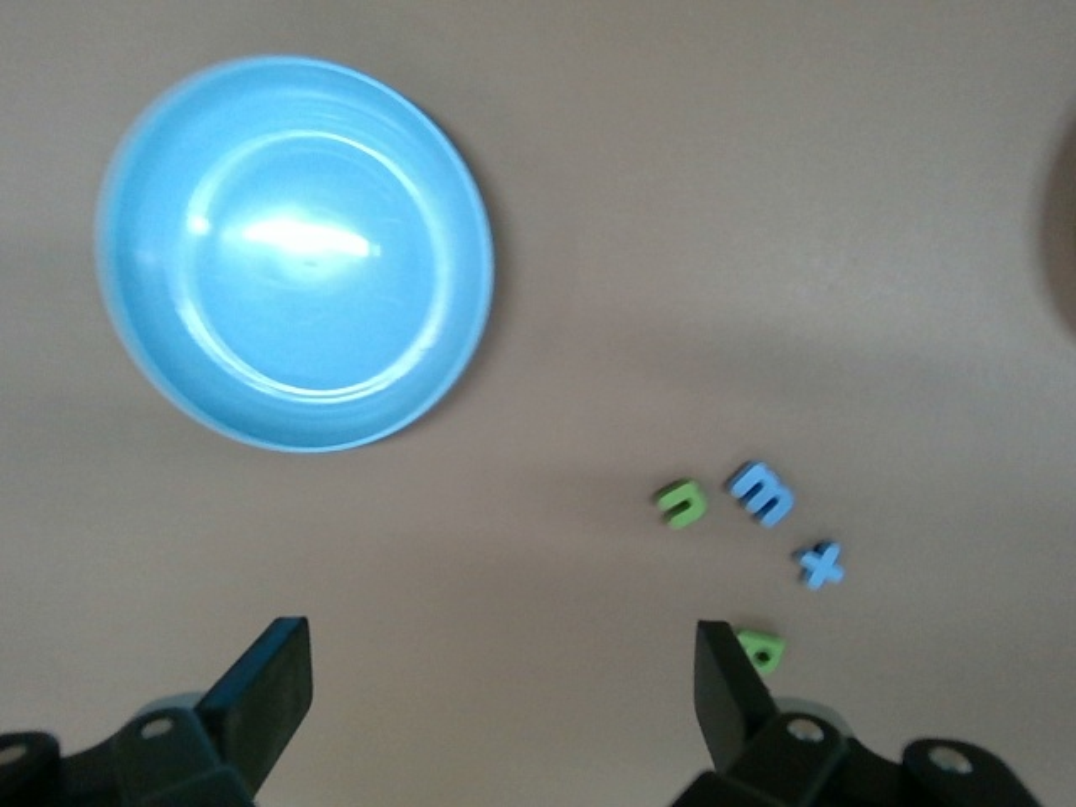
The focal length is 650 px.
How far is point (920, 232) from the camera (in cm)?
36.6
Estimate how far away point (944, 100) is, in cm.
35.3
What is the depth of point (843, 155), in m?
0.356
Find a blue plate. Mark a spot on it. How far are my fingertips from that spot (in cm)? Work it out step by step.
Where the fingertips would meet: pixel (502, 657), depth ≈ 16.4 cm
Blue plate: pixel (296, 251), depth ≈ 35.0 cm
Ahead = object depth - fingertip depth = 35.0 - 16.4 = 18.6 cm
Right of the fingertips ≈ -12.3 cm
Down from the fingertips ≈ -14.8 cm
Total distance = sqrt(ahead^2 + right^2 + down^2) = sqrt(18.6^2 + (-12.3)^2 + (-14.8)^2) = 26.8 cm
